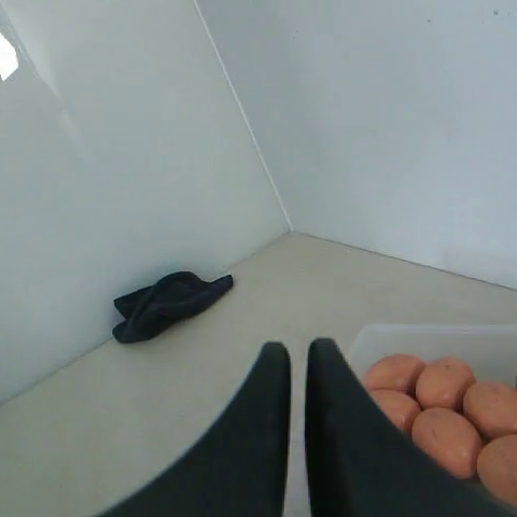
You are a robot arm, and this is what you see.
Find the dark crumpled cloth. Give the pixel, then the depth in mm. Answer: (165, 303), 858 millimetres
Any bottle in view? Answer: no
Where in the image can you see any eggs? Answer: (493, 425)
